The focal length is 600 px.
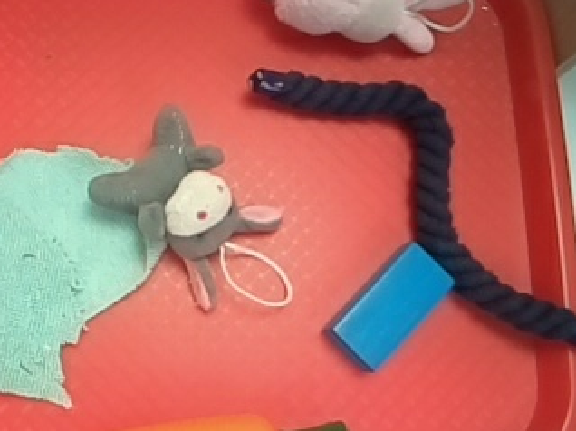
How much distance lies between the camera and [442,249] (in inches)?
12.34

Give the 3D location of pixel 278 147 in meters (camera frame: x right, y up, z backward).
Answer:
(-0.005, 0.035, -0.322)

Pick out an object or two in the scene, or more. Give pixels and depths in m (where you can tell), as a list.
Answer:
- block [390, 306]: 0.299 m
- rope [432, 174]
- grey plush [182, 196]: 0.266 m

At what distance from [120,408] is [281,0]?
0.217m

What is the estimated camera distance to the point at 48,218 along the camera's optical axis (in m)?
0.282

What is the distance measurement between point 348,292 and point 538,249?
0.103m

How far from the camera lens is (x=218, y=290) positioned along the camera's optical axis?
295 mm

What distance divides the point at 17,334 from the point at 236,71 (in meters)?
0.177

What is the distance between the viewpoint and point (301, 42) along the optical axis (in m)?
0.340

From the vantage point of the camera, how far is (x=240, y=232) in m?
0.304

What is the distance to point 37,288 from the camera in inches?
10.72

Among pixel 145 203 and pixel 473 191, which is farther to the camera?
pixel 473 191

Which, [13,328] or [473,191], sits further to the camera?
[473,191]

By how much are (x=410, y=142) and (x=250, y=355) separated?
0.141 m

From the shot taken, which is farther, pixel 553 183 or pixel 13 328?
pixel 553 183

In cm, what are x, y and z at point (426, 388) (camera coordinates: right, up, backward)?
(7.0, -8.6, -30.7)

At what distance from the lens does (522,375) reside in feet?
1.051

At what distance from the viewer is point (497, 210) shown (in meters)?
0.341
